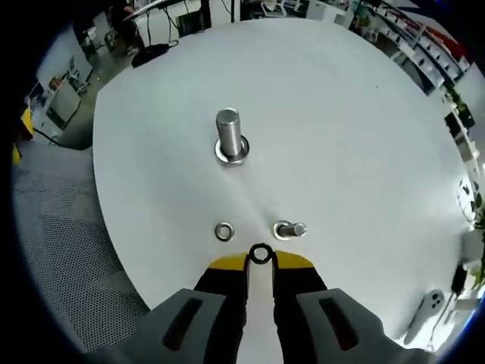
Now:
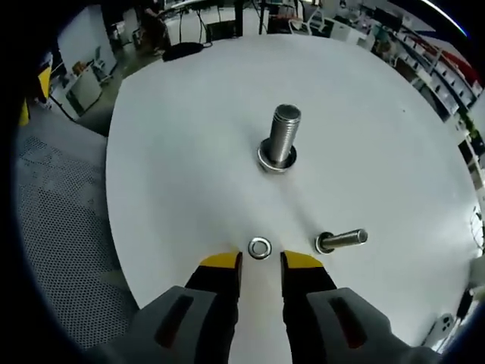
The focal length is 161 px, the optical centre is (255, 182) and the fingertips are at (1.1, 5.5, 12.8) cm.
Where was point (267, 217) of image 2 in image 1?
[229, 205]
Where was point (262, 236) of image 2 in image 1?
[226, 221]
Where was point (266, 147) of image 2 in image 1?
[220, 144]
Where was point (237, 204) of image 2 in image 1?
[203, 196]
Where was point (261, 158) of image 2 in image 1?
[218, 154]
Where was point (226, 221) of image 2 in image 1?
[196, 212]
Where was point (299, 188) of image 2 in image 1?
[256, 176]
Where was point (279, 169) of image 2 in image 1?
[234, 162]
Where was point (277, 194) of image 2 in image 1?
[236, 184]
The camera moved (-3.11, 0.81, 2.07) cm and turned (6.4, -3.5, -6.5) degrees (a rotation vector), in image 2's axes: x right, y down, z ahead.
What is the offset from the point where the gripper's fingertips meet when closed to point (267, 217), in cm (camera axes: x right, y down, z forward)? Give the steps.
Same point in image 1: (229, 205)
Lens distortion: small
Corrected for the turn = (229, 205) rotated by (-6.4, 3.5, 6.5) degrees = (235, 221)
Shift in x = 235 - 267 = -32 px
Pixels from centre = 235 - 255 = -20 px
Depth = (focal length * move right - pixels from centre * move ahead) / shift = (161 * (-3.11) - (-20) * 2.07) / (-32) = (-500.71 - (-41.4)) / (-32) = -459.31 / (-32) = 14.4 cm
Right of the camera = (x - centre x) * depth / focal length = (267 - 255) * 14.4 / 161 = 1.1 cm
Down from the camera = (y - centre y) * depth / focal length = (217 - 182) * 14.4 / 161 = 3.1 cm
Offset = (right, down, depth) - fingertips = (1.1, 3.1, 14.4) - (1.1, 5.5, 12.8) = (0.0, -2.4, 1.6) cm
Between the fingers? no
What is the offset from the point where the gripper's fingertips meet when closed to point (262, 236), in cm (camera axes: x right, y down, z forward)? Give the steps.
Same point in image 1: (226, 221)
Lens distortion: small
Corrected for the turn = (226, 221) rotated by (-6.4, 3.5, 6.5) degrees = (230, 237)
Shift in x = 230 - 262 = -32 px
Pixels from centre = 230 - 255 = -25 px
Depth = (focal length * move right - pixels from centre * move ahead) / shift = (161 * (-3.11) - (-25) * 2.07) / (-32) = (-500.71 - (-51.75)) / (-32) = -448.96 / (-32) = 14.0 cm
Right of the camera ~ 0.6 cm
Down from the camera ~ 5.0 cm
Offset = (right, down, depth) - fingertips = (0.6, 5.0, 14.0) - (1.1, 5.5, 12.8) = (-0.5, -0.5, 1.2) cm
Between the fingers? maybe
